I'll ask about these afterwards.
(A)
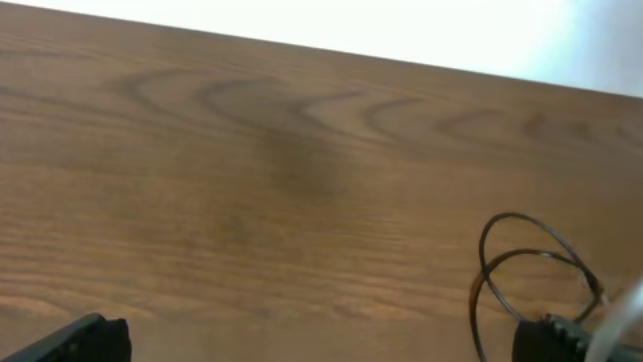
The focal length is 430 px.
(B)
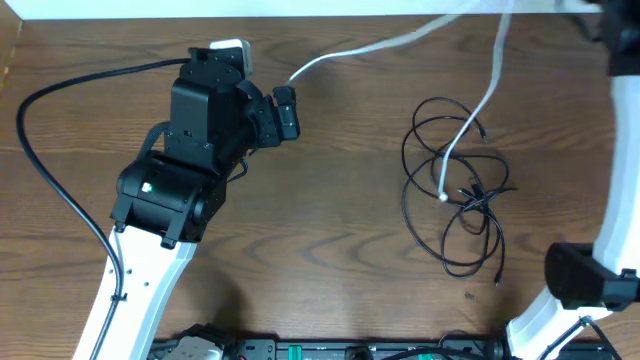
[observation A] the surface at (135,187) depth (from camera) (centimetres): 44.3
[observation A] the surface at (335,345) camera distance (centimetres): 41.9
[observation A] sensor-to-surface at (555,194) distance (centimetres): 56.9
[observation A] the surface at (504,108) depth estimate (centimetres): 61.8
